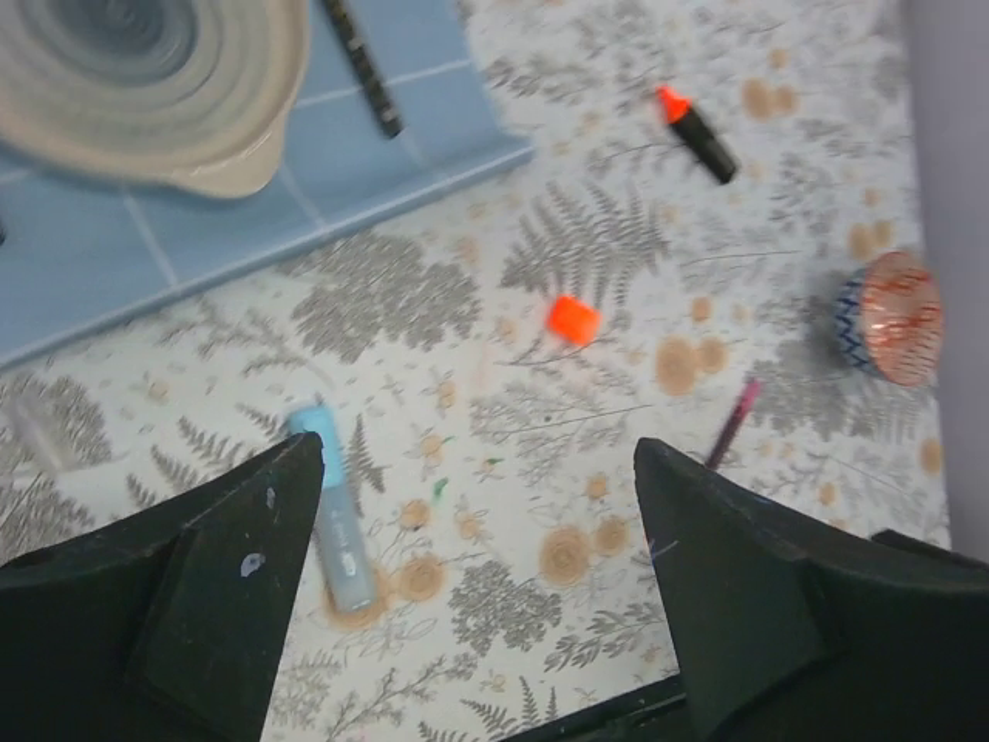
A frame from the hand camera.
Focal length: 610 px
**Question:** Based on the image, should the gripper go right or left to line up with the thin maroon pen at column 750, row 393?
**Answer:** right

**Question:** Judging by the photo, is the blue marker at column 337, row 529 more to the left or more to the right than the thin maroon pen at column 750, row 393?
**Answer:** left

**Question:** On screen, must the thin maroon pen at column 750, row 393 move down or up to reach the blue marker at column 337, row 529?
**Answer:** down

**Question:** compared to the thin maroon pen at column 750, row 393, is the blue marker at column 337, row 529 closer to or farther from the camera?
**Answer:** closer

